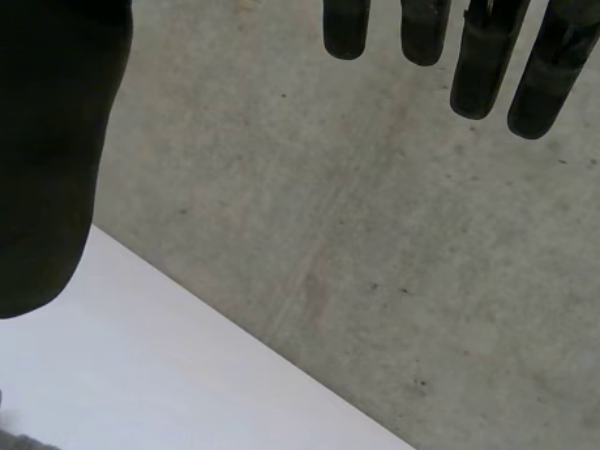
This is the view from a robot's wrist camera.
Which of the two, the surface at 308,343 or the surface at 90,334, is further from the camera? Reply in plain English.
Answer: The surface at 308,343 is further.
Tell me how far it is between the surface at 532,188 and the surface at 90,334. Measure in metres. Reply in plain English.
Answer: It comes to 0.519 meters.
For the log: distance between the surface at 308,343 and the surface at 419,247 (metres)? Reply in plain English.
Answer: Best guess: 0.202 meters.
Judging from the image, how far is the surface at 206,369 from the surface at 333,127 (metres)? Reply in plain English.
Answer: Close to 0.344 meters.
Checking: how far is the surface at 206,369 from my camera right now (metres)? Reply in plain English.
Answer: About 0.593 meters from the camera.
